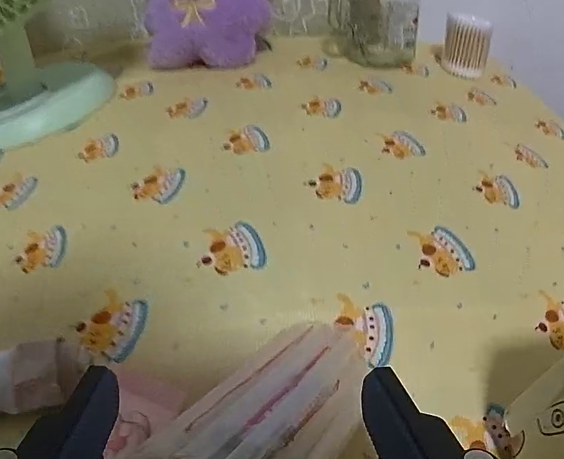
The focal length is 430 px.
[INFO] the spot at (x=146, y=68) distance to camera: 45.1 centimetres.
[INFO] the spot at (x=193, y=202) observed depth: 26.2 centimetres.
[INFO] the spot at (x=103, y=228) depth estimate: 24.4 centimetres.
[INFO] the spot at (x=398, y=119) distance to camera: 35.0 centimetres.
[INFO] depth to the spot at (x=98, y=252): 22.9 centimetres.
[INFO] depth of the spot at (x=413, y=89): 40.2 centimetres.
